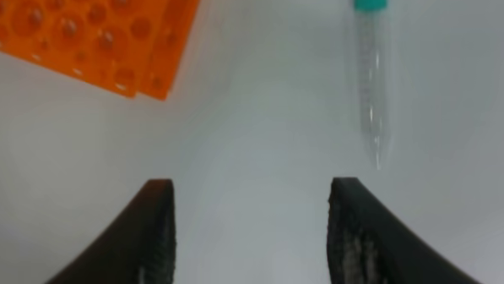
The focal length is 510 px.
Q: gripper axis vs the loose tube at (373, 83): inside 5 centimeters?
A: No
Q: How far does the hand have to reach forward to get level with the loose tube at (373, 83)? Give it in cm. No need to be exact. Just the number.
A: 22
